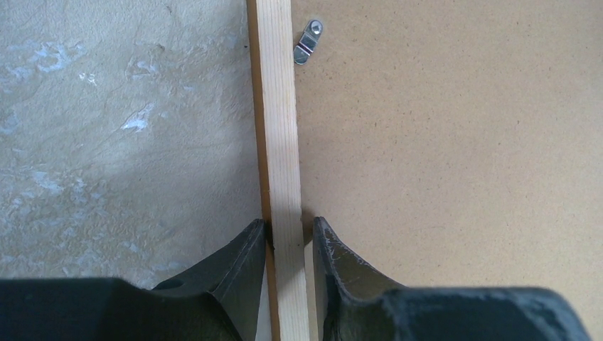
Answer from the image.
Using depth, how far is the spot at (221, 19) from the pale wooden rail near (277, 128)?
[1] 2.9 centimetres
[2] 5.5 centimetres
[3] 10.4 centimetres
2
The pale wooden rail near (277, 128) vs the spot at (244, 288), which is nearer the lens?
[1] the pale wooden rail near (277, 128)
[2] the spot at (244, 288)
2
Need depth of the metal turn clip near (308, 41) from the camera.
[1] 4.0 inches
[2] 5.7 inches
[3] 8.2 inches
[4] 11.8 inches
2
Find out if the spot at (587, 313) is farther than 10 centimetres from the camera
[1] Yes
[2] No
1
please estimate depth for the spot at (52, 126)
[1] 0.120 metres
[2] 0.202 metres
1
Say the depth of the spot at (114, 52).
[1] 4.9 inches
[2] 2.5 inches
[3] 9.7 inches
1
